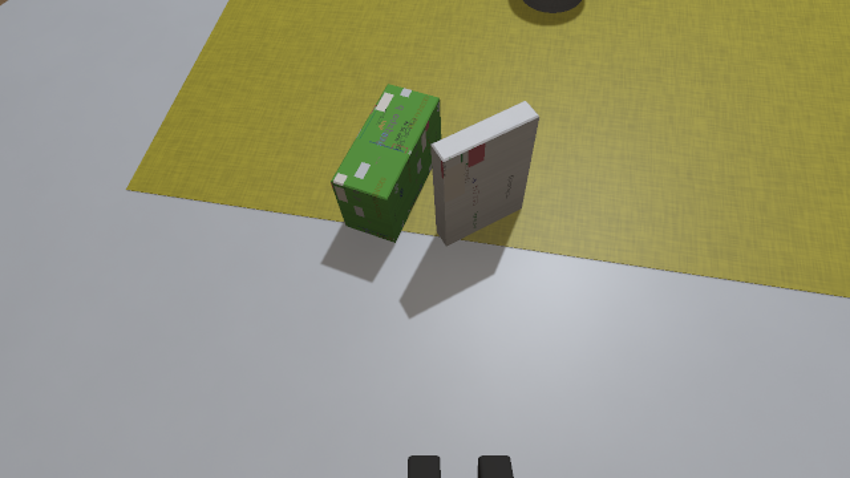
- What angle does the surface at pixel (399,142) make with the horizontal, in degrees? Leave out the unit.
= 0
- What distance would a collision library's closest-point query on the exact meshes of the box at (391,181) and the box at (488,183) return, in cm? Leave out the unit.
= 1.9
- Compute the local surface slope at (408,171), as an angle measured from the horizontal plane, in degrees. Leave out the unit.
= 89
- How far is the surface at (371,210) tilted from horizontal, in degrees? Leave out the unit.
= 90
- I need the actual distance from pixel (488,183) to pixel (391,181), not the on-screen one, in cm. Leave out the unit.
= 4.9
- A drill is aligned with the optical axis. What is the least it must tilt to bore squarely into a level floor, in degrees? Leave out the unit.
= 29
